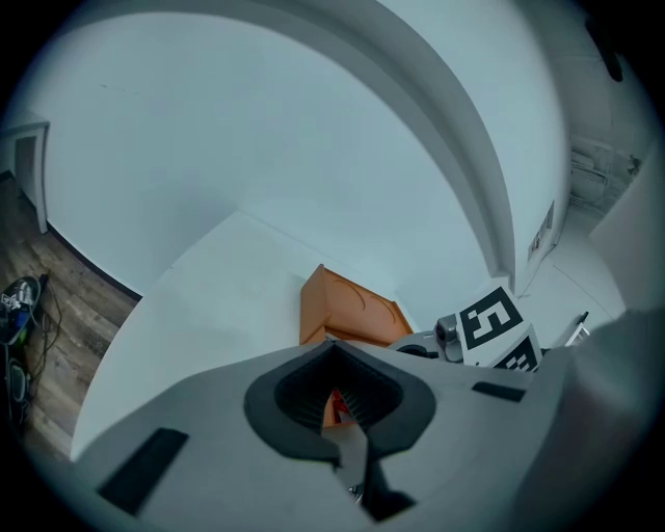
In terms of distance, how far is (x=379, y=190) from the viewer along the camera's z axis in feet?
1.73

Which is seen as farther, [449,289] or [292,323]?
[449,289]

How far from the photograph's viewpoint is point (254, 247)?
0.36 m

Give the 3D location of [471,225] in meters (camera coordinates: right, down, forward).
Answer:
(0.791, -0.228, 0.713)

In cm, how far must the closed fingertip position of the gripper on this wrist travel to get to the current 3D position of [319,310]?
12.7

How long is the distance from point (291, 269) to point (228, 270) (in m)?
0.16

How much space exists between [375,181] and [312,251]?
34.0 centimetres

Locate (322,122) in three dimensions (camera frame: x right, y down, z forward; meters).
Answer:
(-0.030, -0.431, 0.372)

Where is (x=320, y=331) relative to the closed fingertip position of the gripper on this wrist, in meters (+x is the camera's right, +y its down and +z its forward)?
(-0.025, 0.039, 0.098)

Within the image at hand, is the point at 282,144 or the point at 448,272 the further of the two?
the point at 448,272

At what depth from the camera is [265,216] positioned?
48.8cm

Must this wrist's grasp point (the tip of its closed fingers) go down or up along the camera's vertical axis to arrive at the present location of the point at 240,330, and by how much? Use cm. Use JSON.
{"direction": "down", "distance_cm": 3.7}

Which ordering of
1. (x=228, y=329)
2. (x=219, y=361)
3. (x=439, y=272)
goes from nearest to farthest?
(x=219, y=361) < (x=228, y=329) < (x=439, y=272)

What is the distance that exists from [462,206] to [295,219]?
80.8 cm

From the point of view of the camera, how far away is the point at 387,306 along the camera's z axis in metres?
0.38

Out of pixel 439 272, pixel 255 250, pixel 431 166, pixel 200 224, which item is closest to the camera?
pixel 255 250

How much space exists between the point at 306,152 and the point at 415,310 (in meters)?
1.08

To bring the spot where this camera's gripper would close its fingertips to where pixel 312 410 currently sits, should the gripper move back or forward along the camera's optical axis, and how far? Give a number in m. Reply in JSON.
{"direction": "back", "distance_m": 0.040}

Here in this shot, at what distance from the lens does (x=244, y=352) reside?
0.17 meters

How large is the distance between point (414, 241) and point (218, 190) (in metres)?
0.80

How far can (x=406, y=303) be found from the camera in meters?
0.92

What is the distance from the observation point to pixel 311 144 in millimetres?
405

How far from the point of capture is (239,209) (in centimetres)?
45.5

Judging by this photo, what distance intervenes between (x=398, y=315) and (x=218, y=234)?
0.47 m

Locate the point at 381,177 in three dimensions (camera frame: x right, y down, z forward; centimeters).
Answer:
(17.4, -31.5, 50.1)

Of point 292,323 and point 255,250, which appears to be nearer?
point 292,323

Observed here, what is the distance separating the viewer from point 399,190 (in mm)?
540
